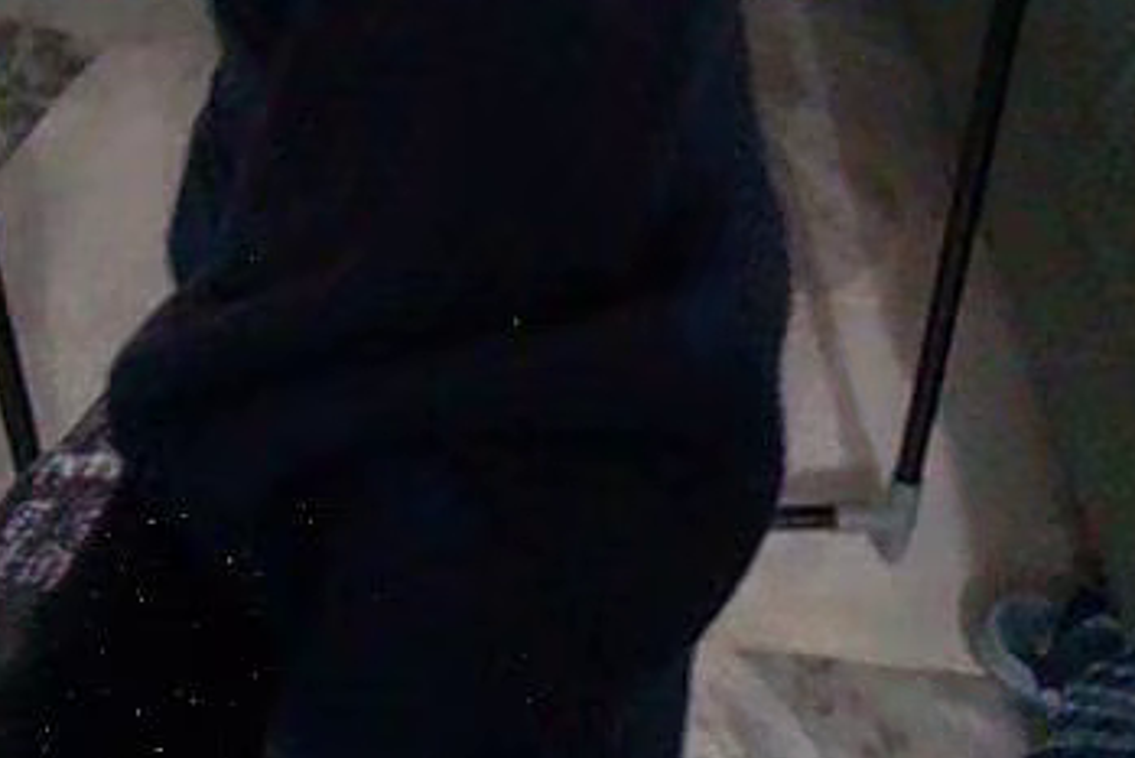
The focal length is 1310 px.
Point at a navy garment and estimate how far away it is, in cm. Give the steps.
Position in the image: (447, 392)
Edge pixels: (126, 355), (776, 376)
Size in the image = √((776 − 126)² + (376 − 355)²) = 650 px
True size ≈ 3.4 cm
Depth = focal length × true size / size in the image = 1310 × 3.4 / 650 = 6.9 cm
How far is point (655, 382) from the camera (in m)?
0.067
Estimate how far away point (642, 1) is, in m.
0.065
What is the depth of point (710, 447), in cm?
6.9
